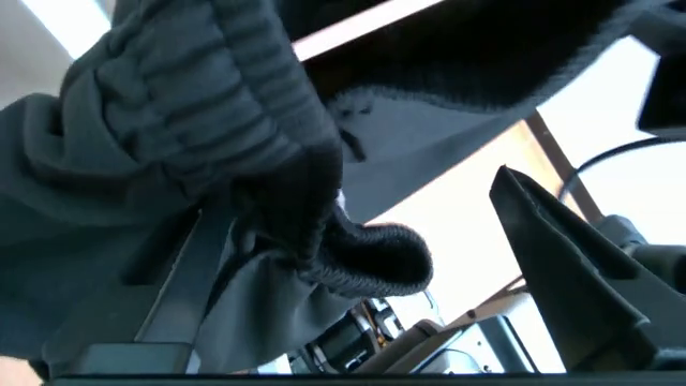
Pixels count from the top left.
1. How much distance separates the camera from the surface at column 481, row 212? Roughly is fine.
1.4m
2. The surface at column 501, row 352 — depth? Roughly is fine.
0.5m
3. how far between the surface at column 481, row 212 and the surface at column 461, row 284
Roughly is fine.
0.3m
